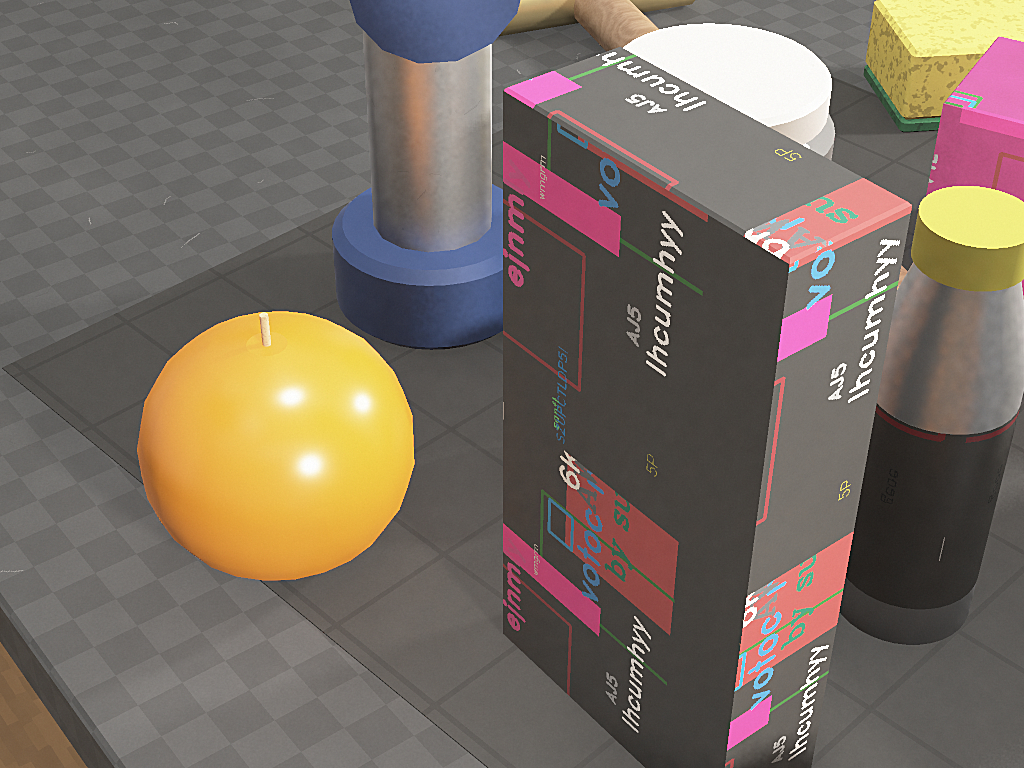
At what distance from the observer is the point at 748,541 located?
0.364m

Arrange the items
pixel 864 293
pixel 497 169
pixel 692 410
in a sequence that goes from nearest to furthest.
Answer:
pixel 864 293
pixel 692 410
pixel 497 169

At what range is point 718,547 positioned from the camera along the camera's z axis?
1.230 feet

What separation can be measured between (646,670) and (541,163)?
13.8 cm

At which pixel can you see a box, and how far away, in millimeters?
(684, 407), 364 millimeters

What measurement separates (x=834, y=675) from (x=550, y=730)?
0.280ft

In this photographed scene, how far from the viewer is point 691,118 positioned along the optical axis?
362mm

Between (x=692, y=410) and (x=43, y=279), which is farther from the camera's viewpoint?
(x=43, y=279)

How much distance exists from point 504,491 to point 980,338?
13.3 cm

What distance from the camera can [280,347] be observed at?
469mm

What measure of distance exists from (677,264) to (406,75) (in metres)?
0.223

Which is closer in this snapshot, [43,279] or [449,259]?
[449,259]

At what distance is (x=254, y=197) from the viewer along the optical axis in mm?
681

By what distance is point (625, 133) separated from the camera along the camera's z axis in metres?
0.357

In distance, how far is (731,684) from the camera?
393mm

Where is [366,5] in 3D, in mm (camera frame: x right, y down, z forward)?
(-46, -119, 513)

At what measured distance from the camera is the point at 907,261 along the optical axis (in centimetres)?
64.4

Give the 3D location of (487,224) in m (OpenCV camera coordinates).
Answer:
(-0.009, -0.058, 0.594)
